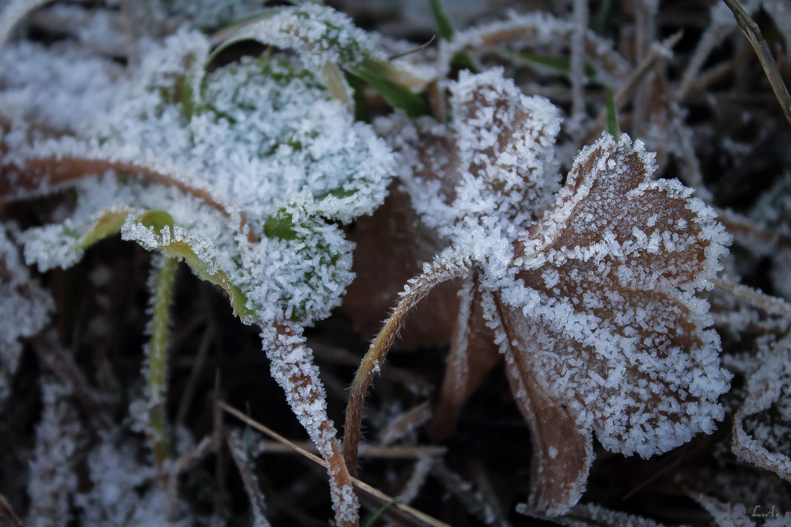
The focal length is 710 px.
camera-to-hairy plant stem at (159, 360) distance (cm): 9.3
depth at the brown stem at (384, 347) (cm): 8.0
